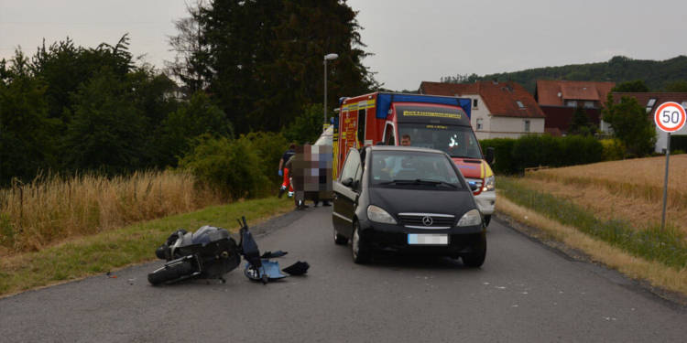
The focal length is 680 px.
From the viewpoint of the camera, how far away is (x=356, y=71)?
4984 cm

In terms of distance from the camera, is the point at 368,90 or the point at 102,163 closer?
the point at 102,163

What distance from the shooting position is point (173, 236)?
8.07 metres

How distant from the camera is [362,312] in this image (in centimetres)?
645

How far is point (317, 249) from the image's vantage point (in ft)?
35.2

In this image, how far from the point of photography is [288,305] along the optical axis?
6.73 metres

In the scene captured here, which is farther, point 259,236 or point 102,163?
point 102,163

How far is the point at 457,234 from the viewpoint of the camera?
28.8ft

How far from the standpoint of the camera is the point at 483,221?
9164 millimetres

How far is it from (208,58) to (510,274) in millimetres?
49649

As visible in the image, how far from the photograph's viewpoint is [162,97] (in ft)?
161

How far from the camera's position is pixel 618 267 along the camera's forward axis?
9484 millimetres

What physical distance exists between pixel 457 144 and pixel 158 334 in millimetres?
10684

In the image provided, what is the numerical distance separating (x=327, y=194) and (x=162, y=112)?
1293 inches

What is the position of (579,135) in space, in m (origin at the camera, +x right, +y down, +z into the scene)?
(21.78, -3.30, 63.19)

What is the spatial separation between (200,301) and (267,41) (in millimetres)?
50505

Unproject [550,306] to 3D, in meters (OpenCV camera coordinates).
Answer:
(2.08, 1.36, 6.85)

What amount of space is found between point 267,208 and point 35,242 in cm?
715

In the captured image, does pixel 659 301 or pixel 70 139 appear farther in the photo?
pixel 70 139

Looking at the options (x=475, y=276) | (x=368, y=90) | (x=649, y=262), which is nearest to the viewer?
(x=475, y=276)

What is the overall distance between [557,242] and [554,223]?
3071mm

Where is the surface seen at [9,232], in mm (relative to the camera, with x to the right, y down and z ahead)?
(-5708, 1049, 11695)

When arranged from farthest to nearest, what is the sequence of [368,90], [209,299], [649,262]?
[368,90]
[649,262]
[209,299]
